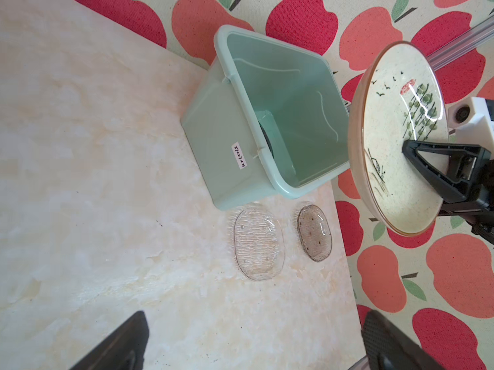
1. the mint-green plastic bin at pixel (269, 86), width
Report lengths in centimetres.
24.9
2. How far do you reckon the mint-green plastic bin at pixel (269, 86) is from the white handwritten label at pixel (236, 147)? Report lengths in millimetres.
253
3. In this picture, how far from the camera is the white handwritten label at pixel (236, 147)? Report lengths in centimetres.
34.8
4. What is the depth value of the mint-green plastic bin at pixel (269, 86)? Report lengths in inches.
20.6
